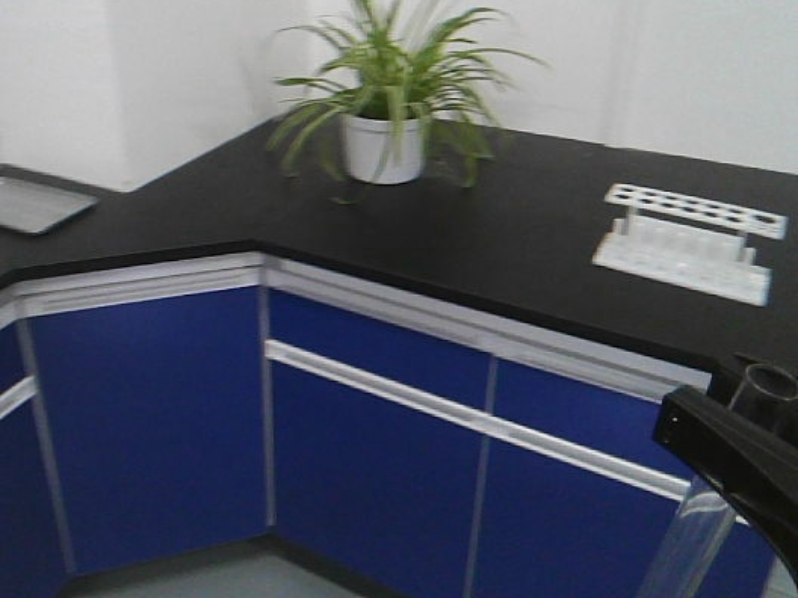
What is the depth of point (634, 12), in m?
1.46
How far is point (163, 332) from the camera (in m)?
1.24
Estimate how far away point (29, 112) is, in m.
1.40
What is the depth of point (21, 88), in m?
1.38
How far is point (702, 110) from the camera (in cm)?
146.1
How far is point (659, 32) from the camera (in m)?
1.45
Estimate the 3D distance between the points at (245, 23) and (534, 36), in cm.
61.2
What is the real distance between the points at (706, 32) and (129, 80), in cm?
107.5
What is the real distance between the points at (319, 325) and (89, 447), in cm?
46.6
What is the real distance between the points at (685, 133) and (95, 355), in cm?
121.0
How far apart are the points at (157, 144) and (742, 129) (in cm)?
111.7
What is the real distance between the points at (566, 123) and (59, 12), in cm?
104.6
